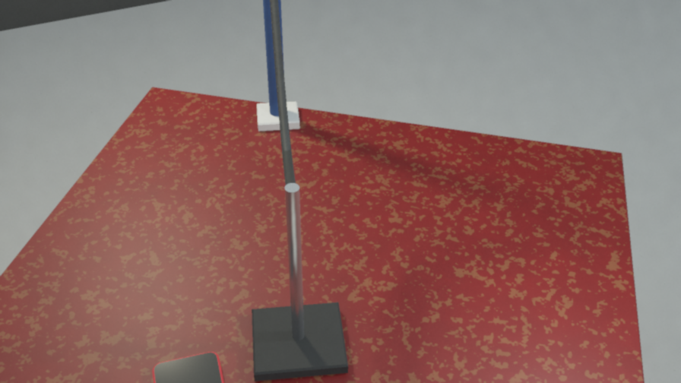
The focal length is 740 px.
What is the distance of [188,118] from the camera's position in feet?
3.80

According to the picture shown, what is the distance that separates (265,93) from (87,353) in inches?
64.95

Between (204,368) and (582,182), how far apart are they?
23.20 inches

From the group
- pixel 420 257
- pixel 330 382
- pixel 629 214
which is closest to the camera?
pixel 330 382

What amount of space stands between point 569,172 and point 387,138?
0.27 metres

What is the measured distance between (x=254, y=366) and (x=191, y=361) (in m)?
0.07

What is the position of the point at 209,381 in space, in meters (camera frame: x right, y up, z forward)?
(-0.138, -0.200, 0.774)

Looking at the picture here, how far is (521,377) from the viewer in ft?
2.60

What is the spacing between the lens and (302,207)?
1000mm

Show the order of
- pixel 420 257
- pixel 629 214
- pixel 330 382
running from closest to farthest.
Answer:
pixel 330 382, pixel 420 257, pixel 629 214

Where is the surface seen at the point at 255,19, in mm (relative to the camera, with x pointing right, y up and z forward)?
(-319, 648, 2777)

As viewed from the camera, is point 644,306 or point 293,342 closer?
point 293,342

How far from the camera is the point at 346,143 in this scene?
1.11 meters

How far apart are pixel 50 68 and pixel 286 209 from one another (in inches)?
81.50

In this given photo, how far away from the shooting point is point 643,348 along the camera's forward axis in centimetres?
161.8

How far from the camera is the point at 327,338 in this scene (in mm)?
811

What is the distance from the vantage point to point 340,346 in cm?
80.3

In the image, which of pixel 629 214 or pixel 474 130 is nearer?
pixel 629 214

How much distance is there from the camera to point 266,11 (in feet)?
3.37

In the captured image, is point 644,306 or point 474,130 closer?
point 644,306

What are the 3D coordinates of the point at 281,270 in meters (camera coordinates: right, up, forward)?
(-0.073, -0.097, 0.910)

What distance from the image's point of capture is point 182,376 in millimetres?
779

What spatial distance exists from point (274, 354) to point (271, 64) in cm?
46.2
